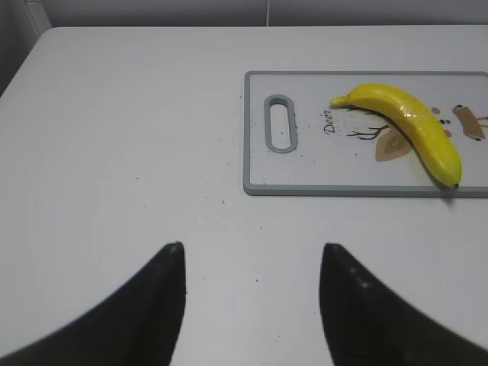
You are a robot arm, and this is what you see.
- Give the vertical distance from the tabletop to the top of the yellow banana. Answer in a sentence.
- Measured up from the tabletop, the highest point of the yellow banana is at 0.040 m.
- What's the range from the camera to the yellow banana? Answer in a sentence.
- Seen from the camera, the yellow banana lies at a depth of 0.412 m.
